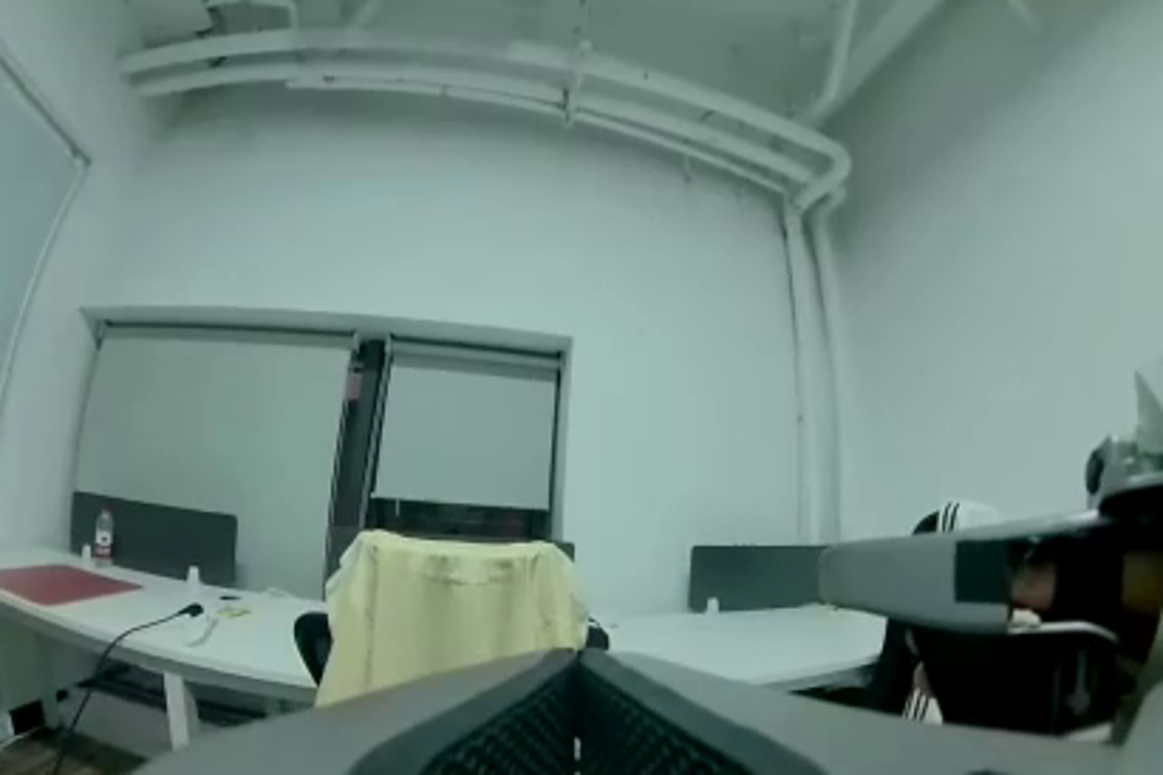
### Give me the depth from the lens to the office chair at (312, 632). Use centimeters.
59.1 centimetres

